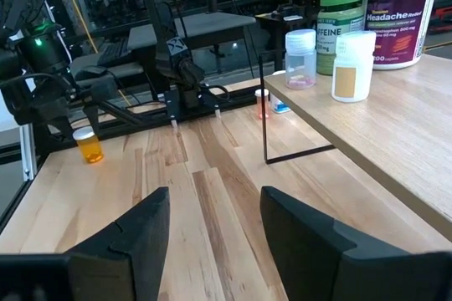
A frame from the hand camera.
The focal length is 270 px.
* **3D dist the white bottle at (x=354, y=44) to the green bottle at (x=341, y=15):** 7 cm
* **more distant: the green bottle at (x=341, y=15) or the white bottle at (x=354, y=44):** the green bottle
